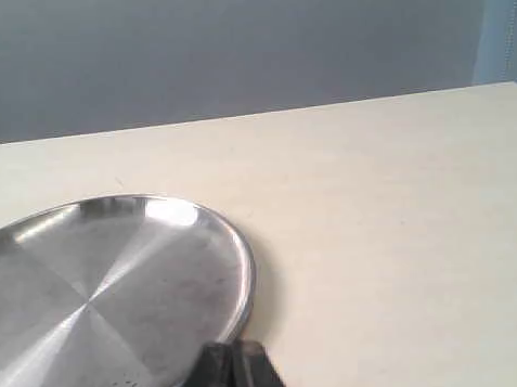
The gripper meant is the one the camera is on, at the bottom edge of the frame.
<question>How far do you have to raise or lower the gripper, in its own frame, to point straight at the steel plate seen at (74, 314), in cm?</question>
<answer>down: 12.0 cm</answer>
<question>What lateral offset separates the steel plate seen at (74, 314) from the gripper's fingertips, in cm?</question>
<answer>left: 11.6 cm</answer>
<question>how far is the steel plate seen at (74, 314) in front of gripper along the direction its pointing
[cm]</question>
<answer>25.3 cm</answer>
